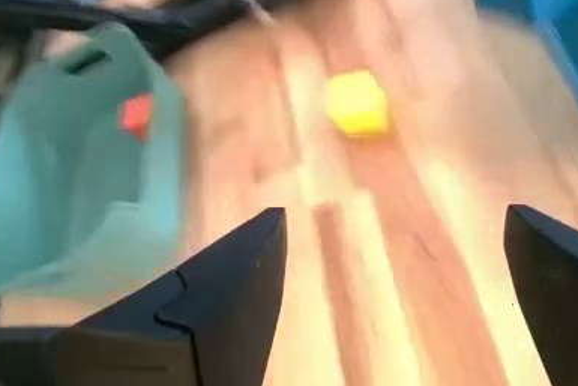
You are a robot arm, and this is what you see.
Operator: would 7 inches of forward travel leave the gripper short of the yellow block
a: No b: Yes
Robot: b
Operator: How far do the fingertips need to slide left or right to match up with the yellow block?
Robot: left by 0.4 inches
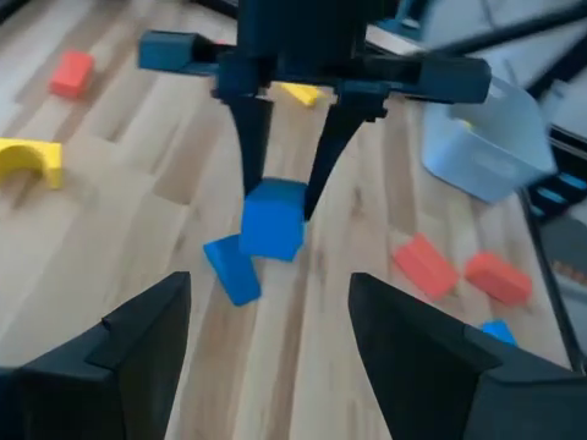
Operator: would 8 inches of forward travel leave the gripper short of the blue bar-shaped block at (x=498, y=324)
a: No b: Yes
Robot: b
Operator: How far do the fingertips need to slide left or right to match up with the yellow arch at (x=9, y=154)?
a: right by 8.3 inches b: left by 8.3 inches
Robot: b
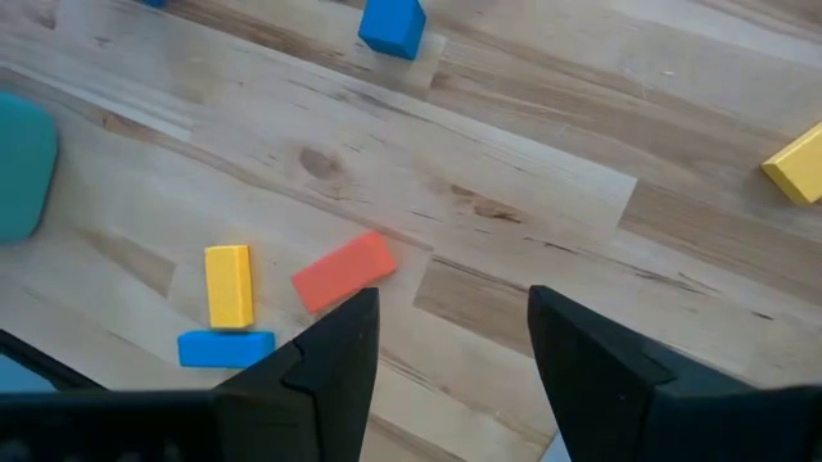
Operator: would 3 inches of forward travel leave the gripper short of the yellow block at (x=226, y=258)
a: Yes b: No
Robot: a
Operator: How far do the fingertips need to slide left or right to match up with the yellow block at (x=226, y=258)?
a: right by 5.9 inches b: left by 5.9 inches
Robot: b
